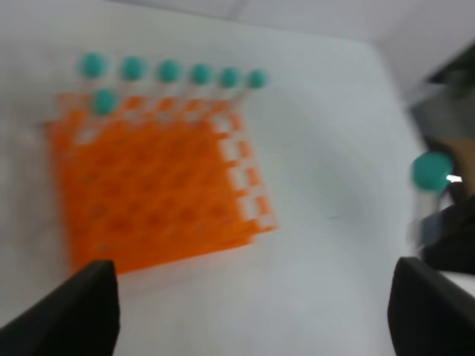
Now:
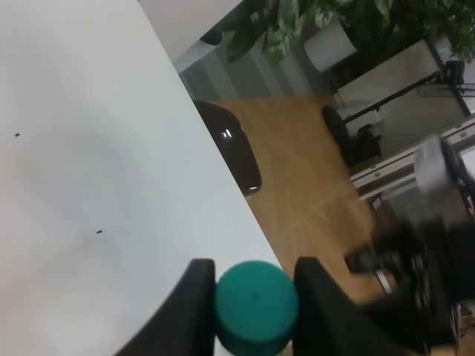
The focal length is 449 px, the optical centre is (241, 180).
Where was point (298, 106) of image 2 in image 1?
out of view
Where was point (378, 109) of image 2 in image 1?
out of view
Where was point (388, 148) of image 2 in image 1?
out of view
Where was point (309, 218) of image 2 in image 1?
out of view
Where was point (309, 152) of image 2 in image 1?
out of view
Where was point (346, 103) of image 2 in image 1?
out of view
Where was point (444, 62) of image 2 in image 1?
out of view
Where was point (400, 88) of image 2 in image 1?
out of view
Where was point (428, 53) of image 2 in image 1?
out of view
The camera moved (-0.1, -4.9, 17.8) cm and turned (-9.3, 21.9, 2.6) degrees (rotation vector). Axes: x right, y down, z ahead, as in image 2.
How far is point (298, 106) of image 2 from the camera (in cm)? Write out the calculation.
In image 1: out of view, so can't triangulate
Depth ≈ 310.9 cm
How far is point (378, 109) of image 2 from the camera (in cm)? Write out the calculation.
In image 1: out of view, so can't triangulate
Depth ≈ 395.3 cm
